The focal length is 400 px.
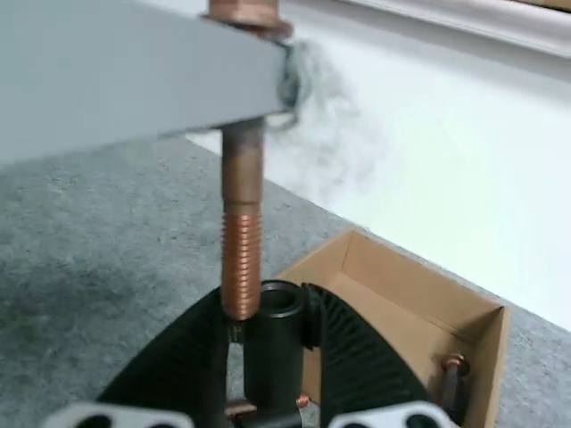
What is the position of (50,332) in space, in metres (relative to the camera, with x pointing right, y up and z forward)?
(-0.155, -0.074, 0.254)

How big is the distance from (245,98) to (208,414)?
6.1 cm

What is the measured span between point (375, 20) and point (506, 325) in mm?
326

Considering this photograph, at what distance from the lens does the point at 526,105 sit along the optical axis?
382 millimetres

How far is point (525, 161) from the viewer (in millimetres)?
395

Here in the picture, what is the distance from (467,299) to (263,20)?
1.026ft

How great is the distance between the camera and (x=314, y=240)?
0.448 meters

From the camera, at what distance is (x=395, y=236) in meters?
0.493

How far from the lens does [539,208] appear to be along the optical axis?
40.0cm

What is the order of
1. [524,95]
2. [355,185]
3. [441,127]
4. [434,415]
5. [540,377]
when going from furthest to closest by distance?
[355,185] > [441,127] > [524,95] > [540,377] > [434,415]

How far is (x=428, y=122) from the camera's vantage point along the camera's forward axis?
1.421ft

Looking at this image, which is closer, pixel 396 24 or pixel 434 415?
pixel 434 415

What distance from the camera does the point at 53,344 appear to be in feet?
0.810

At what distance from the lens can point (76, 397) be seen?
0.221 metres

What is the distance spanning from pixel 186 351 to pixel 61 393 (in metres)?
0.179

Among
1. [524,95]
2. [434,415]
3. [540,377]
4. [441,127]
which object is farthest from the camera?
[441,127]

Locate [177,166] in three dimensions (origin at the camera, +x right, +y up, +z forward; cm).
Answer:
(-15.7, 6.4, 53.3)

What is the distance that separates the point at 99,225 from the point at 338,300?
0.318 m

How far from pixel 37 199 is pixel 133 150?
0.581 ft

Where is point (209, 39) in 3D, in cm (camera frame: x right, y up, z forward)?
(-1.5, 2.9, 6.8)

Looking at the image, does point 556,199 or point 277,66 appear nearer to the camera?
point 277,66

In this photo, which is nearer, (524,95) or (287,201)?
(524,95)

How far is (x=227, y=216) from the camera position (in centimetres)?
9.7
